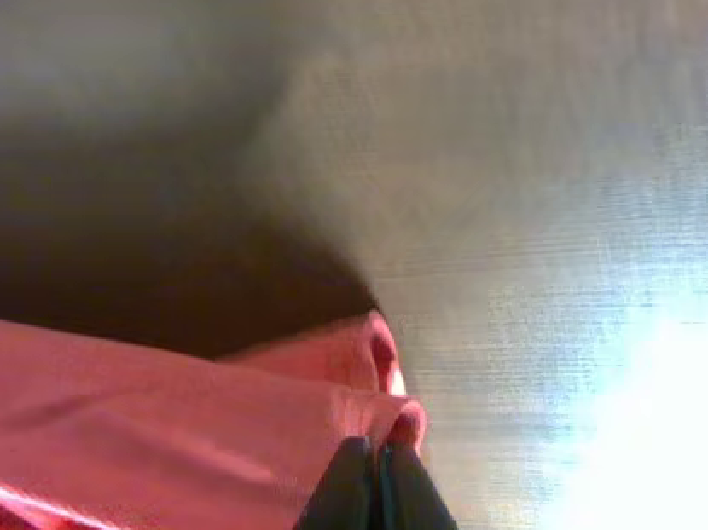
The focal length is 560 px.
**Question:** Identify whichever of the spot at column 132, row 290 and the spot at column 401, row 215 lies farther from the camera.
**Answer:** I'd go with the spot at column 132, row 290.

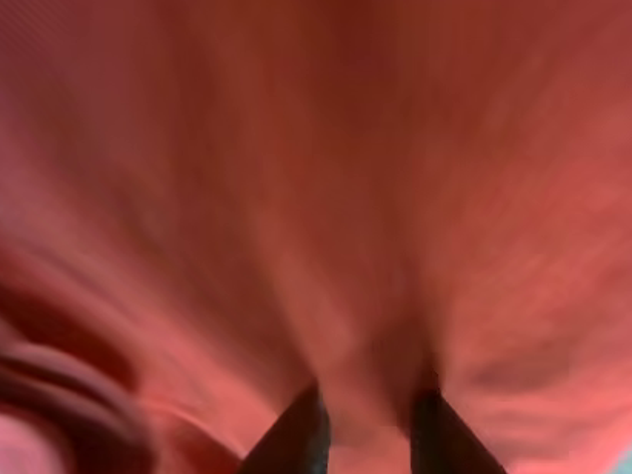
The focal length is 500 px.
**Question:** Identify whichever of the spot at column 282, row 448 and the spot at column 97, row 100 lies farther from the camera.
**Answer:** I'd go with the spot at column 97, row 100.

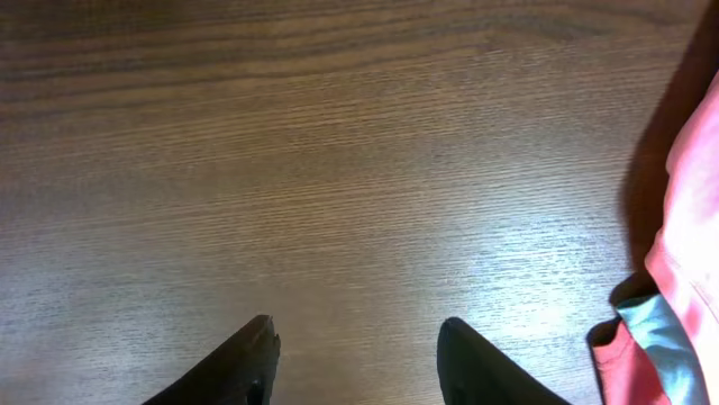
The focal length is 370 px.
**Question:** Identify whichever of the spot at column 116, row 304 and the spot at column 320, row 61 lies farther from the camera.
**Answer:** I'd go with the spot at column 116, row 304.

